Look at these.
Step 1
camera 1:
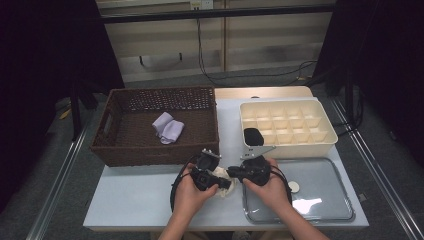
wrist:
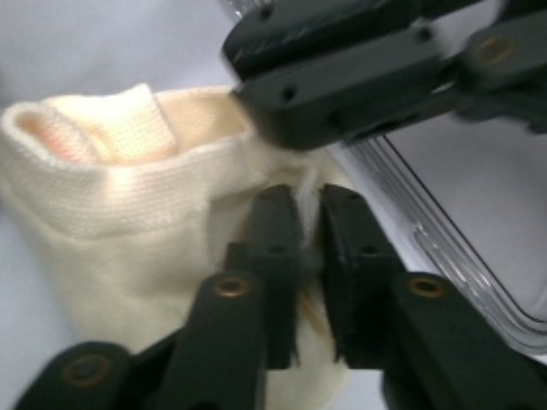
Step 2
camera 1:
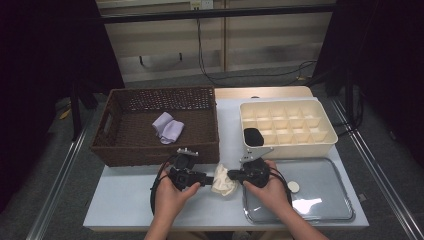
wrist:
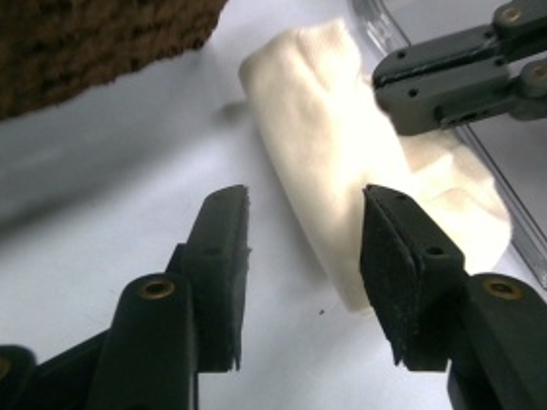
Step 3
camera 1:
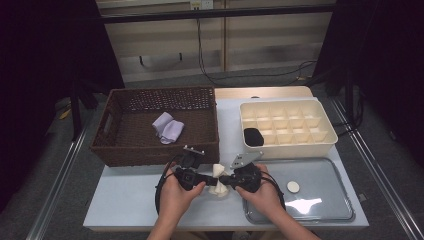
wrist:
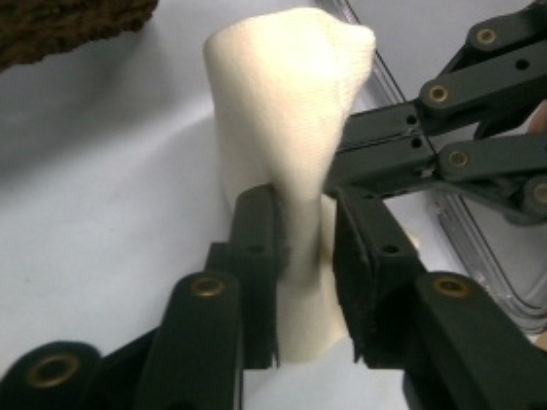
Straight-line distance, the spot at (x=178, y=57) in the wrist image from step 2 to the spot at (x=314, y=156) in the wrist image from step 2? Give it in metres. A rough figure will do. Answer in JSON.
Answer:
{"value_m": 0.06}
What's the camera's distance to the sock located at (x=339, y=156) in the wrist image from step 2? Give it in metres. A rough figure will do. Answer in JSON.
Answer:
{"value_m": 0.11}
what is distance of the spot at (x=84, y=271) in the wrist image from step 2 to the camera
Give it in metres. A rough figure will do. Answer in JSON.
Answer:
{"value_m": 0.11}
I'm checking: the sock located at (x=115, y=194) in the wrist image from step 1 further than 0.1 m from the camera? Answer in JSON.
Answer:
{"value": false}
